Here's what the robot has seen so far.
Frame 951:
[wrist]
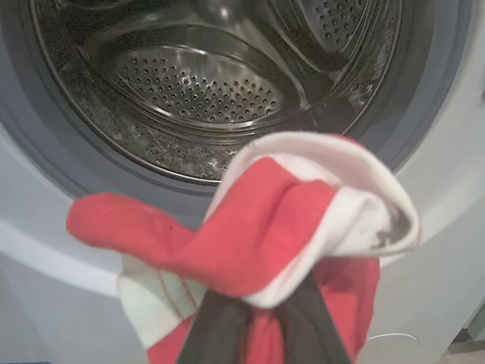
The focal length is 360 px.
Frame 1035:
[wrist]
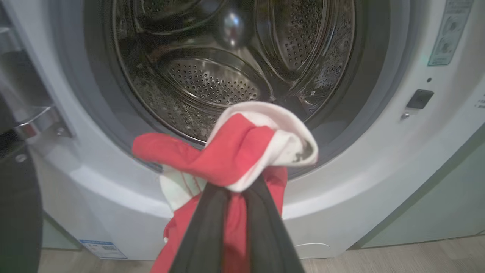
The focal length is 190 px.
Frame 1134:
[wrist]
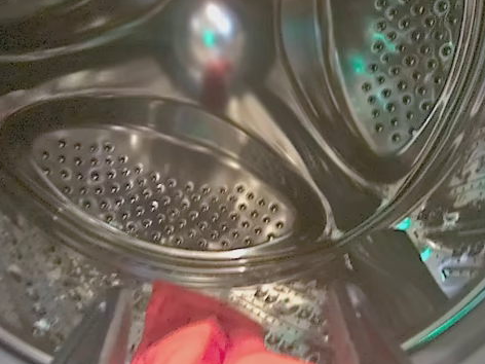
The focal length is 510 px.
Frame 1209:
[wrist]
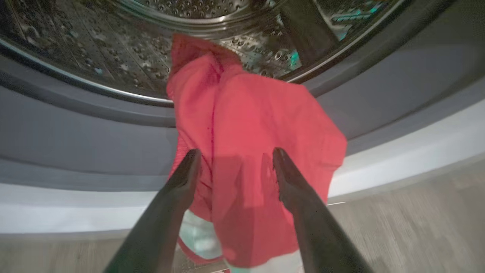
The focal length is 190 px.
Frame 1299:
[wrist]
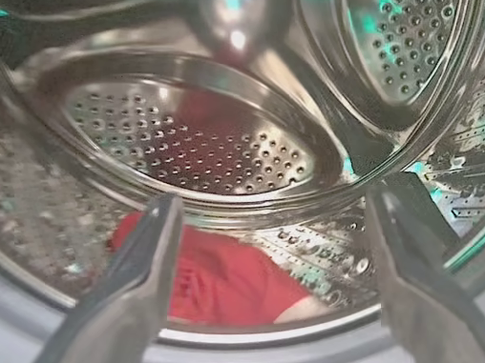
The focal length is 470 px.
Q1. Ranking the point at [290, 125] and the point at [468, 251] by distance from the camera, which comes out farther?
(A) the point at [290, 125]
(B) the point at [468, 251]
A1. A

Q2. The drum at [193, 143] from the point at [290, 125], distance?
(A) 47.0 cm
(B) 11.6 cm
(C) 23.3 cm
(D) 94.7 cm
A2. B

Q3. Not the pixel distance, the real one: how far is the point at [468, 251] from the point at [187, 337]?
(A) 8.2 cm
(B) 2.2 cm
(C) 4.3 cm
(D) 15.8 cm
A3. D

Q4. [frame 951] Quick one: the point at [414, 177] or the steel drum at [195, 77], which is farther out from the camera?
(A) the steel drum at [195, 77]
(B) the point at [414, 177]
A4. A

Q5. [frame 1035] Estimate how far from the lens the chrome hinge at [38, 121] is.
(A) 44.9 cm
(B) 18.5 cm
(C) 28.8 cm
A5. B

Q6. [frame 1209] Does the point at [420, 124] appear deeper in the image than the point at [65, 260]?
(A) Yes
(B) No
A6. B

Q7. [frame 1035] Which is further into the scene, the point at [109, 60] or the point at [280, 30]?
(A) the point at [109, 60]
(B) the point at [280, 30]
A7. B

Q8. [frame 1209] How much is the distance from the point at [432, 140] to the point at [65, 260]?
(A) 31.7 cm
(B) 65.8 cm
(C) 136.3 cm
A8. B

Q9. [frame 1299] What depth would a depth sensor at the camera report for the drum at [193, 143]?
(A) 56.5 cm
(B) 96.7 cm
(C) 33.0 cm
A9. A

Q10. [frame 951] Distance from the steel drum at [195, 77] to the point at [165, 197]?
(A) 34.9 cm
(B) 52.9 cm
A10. A

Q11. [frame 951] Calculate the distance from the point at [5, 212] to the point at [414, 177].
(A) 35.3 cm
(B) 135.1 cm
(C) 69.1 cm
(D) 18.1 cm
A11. A

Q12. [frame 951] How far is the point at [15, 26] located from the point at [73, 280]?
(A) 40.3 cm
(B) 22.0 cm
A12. B

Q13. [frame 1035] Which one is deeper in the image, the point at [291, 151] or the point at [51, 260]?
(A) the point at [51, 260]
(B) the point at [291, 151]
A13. A

